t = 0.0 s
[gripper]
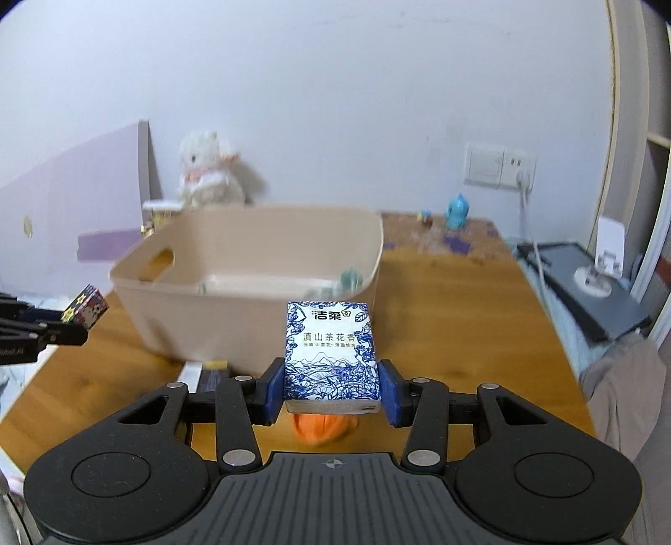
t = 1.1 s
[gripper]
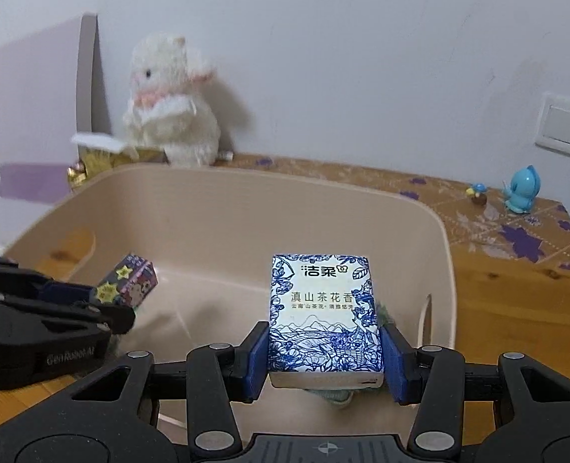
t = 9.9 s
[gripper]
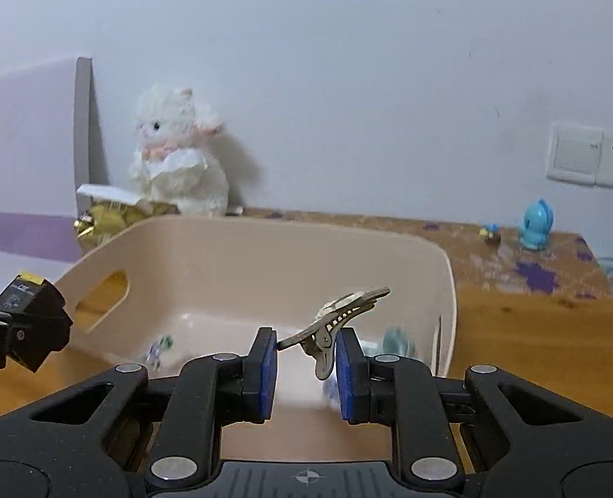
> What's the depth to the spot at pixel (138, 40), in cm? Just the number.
66.8
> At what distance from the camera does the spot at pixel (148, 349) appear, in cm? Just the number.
42.4
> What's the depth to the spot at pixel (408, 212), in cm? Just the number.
70.0
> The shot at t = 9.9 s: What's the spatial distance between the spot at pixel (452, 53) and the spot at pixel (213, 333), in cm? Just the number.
49.8
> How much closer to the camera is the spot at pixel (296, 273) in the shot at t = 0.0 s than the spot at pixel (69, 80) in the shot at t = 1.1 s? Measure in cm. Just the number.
12.9
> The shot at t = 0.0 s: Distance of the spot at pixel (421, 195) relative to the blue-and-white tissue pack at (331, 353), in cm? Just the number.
62.8
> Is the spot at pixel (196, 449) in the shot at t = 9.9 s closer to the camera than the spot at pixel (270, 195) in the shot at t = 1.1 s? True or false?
True.
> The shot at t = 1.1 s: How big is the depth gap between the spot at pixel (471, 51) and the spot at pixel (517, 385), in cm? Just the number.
38.0
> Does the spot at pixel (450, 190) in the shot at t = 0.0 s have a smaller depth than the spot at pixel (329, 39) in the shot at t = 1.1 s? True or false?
False.
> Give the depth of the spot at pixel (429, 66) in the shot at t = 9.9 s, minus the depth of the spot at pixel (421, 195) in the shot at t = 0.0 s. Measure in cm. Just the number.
-9.0
